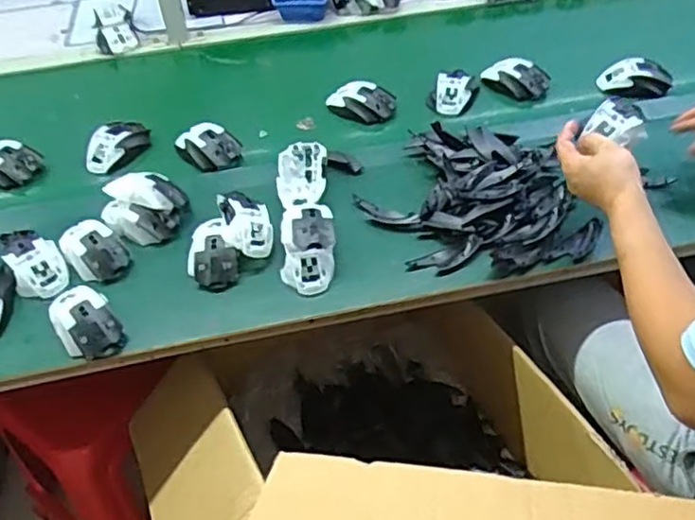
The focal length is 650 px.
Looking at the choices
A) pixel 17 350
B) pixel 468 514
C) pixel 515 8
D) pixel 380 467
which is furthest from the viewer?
pixel 515 8

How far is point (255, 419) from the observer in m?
1.009

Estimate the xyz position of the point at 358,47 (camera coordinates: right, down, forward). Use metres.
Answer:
(0.022, -0.434, 1.326)

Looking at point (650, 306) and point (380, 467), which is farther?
point (650, 306)

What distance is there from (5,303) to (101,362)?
156 millimetres

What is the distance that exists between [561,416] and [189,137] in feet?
2.191

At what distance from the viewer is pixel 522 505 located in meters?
0.528

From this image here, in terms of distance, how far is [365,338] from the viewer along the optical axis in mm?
1078

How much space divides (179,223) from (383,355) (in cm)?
41.5

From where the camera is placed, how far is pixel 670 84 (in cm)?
109.1

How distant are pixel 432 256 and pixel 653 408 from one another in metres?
0.334

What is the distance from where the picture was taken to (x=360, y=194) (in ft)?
3.075

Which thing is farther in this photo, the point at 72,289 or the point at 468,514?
the point at 72,289

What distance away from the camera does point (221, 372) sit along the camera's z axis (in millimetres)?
1002

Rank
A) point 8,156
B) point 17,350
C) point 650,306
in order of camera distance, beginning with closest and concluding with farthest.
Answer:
1. point 650,306
2. point 17,350
3. point 8,156

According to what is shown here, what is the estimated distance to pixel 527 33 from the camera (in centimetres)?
139.6

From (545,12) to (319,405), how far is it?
96.6cm

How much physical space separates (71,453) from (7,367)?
29.6 cm

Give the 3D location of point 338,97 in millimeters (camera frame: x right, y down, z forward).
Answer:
(-15, -272, 1085)

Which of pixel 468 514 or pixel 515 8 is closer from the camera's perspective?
pixel 468 514

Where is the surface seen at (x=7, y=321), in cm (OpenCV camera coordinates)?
(-41.7, 7.6, 79.6)

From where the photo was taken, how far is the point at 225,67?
1220 mm

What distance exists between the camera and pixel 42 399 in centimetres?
106.2
